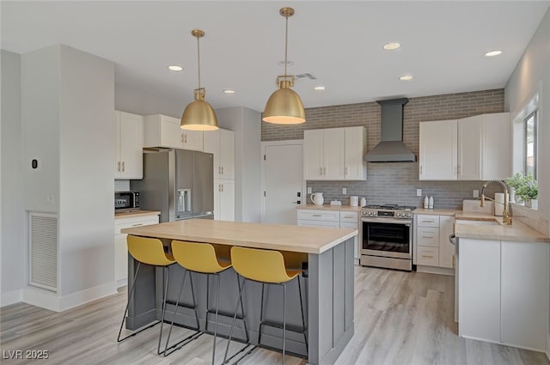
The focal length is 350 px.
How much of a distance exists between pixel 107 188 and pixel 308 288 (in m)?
2.66

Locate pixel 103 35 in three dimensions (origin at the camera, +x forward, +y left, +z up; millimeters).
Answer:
(3211, 1593, 1366)

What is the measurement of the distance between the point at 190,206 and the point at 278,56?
2475mm

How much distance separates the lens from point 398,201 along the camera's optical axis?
5.72m

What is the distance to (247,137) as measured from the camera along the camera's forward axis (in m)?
6.44

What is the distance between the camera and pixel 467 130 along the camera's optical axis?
16.1 feet

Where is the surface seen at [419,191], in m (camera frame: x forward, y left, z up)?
(5.57, -2.33, -0.15)

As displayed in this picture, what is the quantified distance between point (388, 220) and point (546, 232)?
8.10 feet

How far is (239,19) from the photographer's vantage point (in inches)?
113

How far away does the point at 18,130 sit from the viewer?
12.3ft

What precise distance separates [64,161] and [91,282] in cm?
133

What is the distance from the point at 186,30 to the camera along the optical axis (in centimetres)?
309

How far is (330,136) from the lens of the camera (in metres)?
5.91

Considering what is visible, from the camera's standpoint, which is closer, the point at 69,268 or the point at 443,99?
the point at 69,268

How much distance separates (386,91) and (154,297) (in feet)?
13.7

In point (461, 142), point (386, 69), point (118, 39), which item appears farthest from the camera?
point (461, 142)

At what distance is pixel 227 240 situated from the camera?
2.46 meters

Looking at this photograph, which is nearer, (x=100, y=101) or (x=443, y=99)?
(x=100, y=101)

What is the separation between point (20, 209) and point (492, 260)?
4.67 metres

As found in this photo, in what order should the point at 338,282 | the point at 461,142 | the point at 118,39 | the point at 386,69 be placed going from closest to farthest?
the point at 338,282 → the point at 118,39 → the point at 386,69 → the point at 461,142

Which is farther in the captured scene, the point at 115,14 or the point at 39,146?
the point at 39,146

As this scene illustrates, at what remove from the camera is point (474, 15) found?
9.14 feet

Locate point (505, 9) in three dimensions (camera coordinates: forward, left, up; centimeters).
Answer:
(270, -180, 135)
